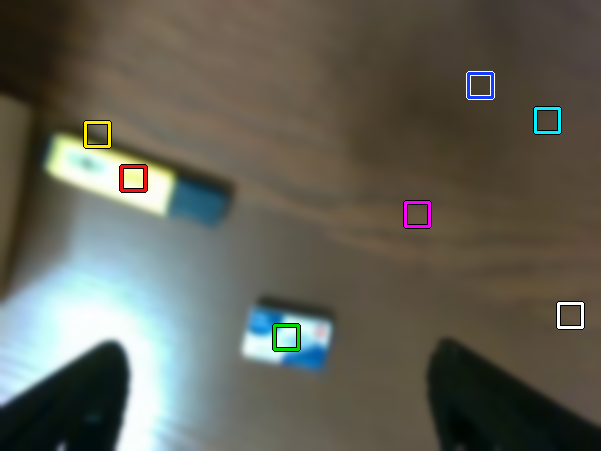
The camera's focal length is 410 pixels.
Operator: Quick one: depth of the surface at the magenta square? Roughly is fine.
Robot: The surface at the magenta square sits about 0.28 meters away.
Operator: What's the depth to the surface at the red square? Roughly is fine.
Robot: It's about 0.24 meters away.
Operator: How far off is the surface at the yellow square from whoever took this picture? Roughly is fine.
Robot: About 0.25 meters from the camera.
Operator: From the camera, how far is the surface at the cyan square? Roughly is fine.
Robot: Maybe 0.28 meters.
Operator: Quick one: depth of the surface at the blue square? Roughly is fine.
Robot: Roughly 0.27 meters.
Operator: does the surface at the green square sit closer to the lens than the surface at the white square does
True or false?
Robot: True
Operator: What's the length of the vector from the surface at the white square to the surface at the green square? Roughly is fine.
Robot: My estimate is 0.20 meters.
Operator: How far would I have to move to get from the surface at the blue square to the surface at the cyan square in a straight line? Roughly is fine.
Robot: About 0.05 meters.
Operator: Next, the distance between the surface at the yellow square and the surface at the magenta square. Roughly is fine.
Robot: roughly 0.21 meters
